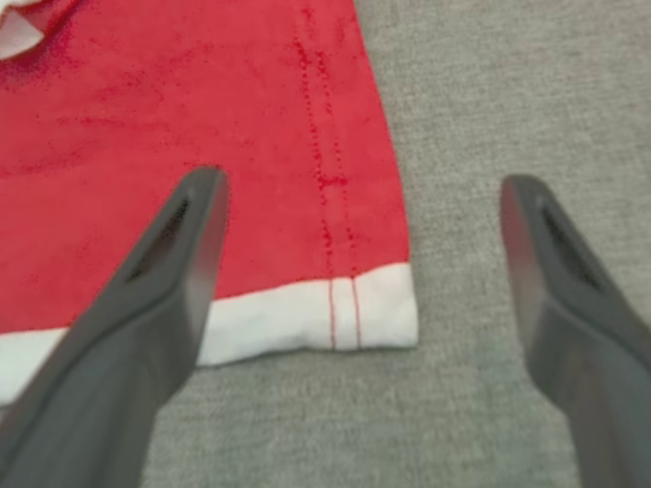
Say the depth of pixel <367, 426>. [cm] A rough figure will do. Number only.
13
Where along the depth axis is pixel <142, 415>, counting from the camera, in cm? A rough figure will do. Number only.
8
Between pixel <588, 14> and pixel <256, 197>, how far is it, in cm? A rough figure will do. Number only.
10
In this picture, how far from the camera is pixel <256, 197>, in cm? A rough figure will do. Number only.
16
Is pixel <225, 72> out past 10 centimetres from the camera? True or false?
true
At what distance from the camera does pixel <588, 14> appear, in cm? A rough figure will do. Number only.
18
